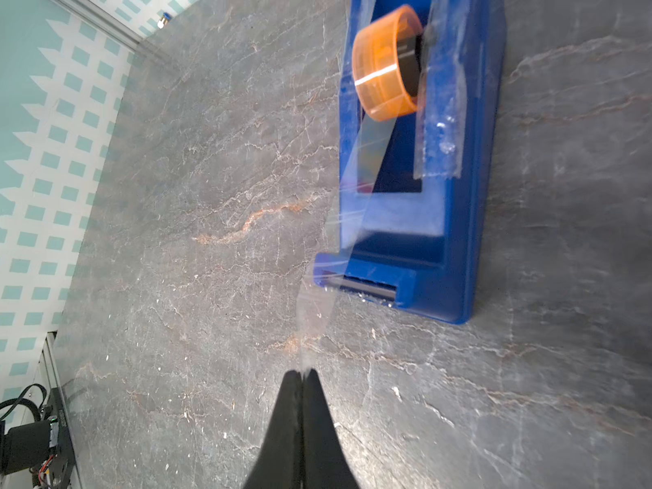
relative depth point <131, 343> wrt the dispenser at <450, 212>: 25.4 centimeters
point <540, 408> camera depth: 12.6 centimeters
point <433, 349> distance from viewpoint: 15.1 centimeters
range to point <612, 17>: 13.3 centimeters
more distant of point <615, 407> / point <33, 466>: Point <33, 466>
range to point <281, 71>: 26.6 centimeters
d(the dispenser at <450, 212>, point <615, 407>): 9.3 centimeters
